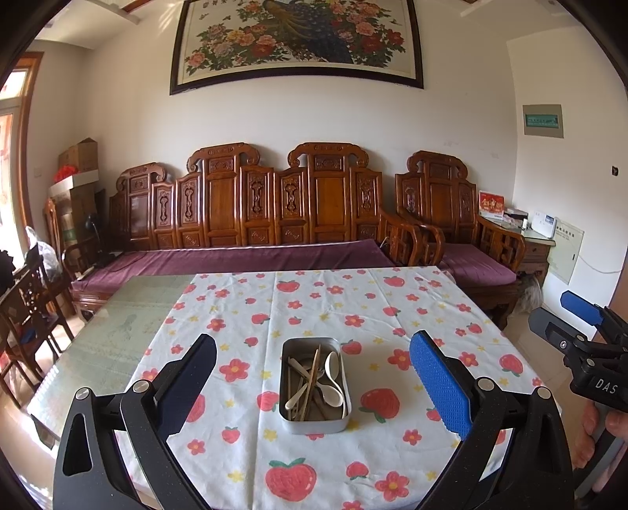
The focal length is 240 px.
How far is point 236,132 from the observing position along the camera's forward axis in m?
1.363

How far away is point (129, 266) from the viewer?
1226 mm

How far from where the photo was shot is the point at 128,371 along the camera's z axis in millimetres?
427

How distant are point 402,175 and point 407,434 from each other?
1.531 m

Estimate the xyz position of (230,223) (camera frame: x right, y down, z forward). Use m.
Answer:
(-0.543, -0.287, 1.494)

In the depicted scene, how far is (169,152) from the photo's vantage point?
136.4 centimetres

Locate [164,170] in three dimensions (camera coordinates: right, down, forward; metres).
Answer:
(-1.065, -0.687, 1.386)

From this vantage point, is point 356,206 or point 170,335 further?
point 356,206

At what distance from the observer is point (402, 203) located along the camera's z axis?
4.989 feet

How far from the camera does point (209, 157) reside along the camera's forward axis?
1378 mm

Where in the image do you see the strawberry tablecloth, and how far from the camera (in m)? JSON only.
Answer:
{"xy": [393, 314], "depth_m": 0.673}

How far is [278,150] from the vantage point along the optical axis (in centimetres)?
143.5

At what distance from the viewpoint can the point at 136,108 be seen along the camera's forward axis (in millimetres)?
1171

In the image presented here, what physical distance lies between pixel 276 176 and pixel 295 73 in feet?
2.427

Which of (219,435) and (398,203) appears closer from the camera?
(219,435)

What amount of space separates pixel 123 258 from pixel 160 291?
981 millimetres

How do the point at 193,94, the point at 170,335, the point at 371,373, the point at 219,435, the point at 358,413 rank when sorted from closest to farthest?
the point at 219,435 < the point at 358,413 < the point at 371,373 < the point at 170,335 < the point at 193,94

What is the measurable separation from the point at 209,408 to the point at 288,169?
1395mm
